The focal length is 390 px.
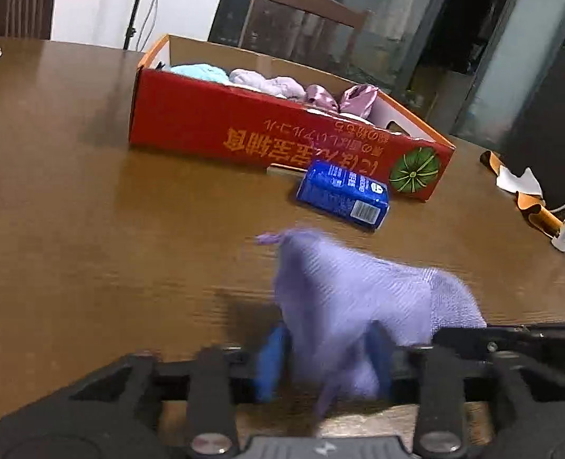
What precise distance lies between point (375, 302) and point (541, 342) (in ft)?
0.246

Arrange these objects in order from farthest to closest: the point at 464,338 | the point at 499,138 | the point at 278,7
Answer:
1. the point at 499,138
2. the point at 278,7
3. the point at 464,338

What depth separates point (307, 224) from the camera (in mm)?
301

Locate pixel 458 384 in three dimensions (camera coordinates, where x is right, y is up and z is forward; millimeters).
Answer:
(39, -35, 77)

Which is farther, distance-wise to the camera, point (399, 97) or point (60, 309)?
point (399, 97)

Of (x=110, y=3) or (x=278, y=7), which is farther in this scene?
(x=110, y=3)

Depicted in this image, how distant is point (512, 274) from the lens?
343 mm

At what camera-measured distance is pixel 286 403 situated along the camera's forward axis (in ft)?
0.539

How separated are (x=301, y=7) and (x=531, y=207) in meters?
1.035

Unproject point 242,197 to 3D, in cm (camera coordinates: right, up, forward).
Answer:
(-3.2, 2.5, 30.7)

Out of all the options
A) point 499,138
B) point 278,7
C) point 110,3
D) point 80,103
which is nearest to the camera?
point 80,103

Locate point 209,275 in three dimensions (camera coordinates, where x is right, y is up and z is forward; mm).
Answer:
(-42, -26, 222)

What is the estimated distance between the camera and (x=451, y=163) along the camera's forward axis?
61.5 centimetres

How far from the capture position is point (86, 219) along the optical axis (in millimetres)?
226

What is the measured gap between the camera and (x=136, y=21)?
5.296ft

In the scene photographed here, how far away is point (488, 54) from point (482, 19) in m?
0.392

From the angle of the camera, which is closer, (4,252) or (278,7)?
(4,252)

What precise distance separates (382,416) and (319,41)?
144.9 cm

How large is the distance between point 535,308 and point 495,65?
2.530 metres

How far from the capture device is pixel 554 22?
6.620ft

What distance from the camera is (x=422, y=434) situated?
0.060 meters

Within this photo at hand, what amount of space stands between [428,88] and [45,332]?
10.597 feet

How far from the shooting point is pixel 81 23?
4.772ft
